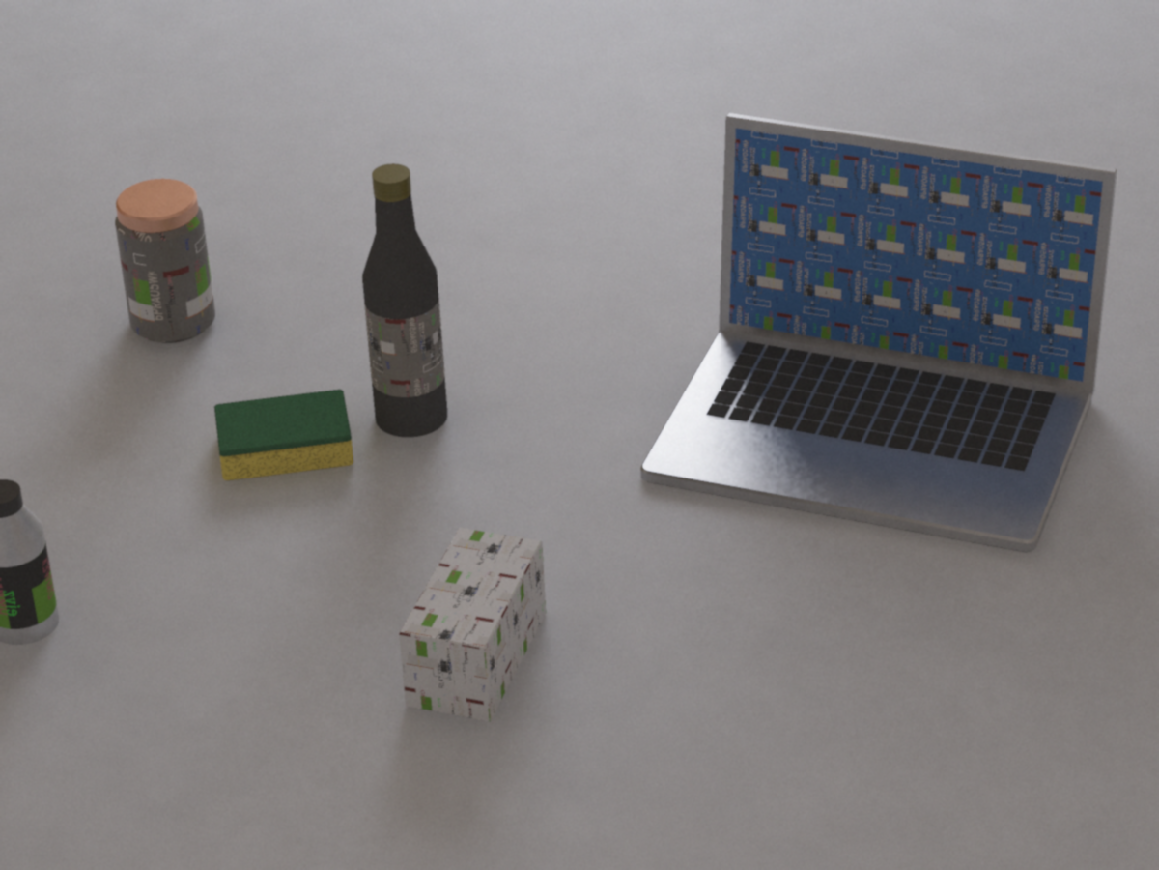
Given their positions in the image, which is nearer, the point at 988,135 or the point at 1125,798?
the point at 1125,798

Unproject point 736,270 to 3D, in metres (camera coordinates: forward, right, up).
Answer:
(2.454, 0.131, 0.138)

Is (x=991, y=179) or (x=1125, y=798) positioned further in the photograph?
(x=991, y=179)

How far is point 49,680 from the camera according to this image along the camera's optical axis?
2160mm

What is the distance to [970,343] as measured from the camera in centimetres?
240.9

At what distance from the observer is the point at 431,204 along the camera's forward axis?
2.70 m

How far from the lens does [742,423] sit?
2373mm

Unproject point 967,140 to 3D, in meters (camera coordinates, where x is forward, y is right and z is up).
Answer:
(2.755, 0.364, 0.276)

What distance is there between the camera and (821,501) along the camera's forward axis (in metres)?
2.29

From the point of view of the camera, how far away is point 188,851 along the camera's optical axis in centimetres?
200.6

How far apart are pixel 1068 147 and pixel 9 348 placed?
989 mm

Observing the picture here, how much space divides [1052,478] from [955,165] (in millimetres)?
262

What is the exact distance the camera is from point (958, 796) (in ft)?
6.64

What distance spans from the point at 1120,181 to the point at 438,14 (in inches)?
29.17

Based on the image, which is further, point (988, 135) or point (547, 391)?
point (988, 135)

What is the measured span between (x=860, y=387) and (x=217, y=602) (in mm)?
562

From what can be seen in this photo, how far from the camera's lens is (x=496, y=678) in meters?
2.10
